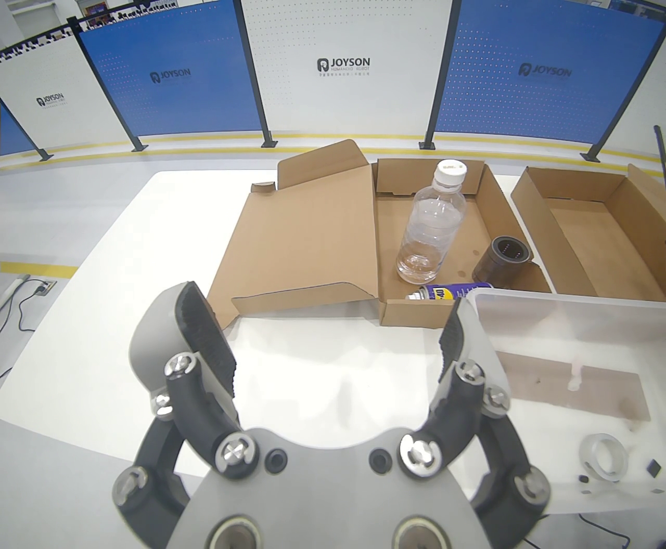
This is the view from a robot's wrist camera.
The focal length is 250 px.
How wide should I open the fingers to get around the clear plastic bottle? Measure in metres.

0.057 m

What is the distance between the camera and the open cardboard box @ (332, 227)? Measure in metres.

0.409 m

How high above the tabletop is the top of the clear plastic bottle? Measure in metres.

0.185 m

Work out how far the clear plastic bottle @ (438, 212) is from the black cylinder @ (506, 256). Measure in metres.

0.128 m

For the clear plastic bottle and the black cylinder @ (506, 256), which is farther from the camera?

the black cylinder

